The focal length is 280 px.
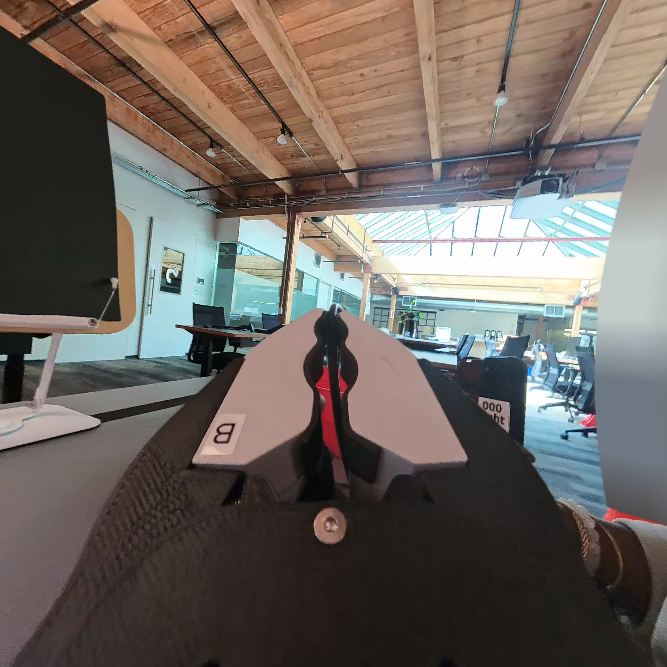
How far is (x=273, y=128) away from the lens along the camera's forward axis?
3760 mm

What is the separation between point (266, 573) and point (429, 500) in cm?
3.2

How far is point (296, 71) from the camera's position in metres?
2.719

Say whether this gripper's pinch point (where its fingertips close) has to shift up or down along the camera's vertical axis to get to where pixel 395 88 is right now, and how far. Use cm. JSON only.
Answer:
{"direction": "up", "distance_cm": 256.0}

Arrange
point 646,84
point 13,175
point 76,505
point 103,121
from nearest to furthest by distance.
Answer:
1. point 76,505
2. point 13,175
3. point 103,121
4. point 646,84

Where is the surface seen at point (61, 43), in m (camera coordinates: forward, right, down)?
(2.861, -2.783, -2.964)

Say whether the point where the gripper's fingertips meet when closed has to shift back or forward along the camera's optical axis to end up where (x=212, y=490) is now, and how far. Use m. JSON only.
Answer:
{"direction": "back", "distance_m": 0.099}

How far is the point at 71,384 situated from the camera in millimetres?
2903

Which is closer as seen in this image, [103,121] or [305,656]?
[305,656]

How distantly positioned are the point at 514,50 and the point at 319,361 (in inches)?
145.28

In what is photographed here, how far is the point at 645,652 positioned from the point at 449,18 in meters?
3.470

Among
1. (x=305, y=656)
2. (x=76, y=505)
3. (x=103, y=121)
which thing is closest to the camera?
(x=305, y=656)

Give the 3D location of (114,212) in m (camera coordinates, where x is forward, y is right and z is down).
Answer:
(0.505, -0.395, -0.218)

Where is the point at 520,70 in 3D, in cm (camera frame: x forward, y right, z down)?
(255.8, 171.3, -240.8)

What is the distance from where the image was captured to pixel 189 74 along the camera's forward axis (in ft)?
9.827

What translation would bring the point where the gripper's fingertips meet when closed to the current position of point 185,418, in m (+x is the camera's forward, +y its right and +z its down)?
(-0.077, -0.040, 0.029)

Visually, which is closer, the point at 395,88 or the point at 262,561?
the point at 262,561

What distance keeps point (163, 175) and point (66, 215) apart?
17.767 ft

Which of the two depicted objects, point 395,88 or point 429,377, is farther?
point 395,88

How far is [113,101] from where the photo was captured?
11.395ft

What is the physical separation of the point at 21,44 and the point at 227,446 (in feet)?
2.452

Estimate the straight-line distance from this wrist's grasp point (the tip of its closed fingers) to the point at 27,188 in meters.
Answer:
0.542

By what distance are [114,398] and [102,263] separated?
28.0cm

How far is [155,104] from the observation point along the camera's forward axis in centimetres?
356.6

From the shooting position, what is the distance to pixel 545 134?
128.10 inches

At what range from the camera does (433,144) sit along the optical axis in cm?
329.7

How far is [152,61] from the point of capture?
2.647 m
